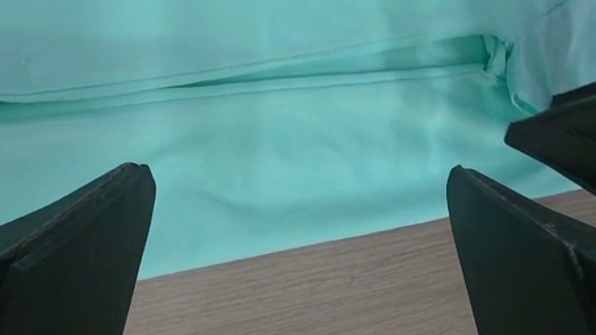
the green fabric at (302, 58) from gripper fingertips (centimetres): 18
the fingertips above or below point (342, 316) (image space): above
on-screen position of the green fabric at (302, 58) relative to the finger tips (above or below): above
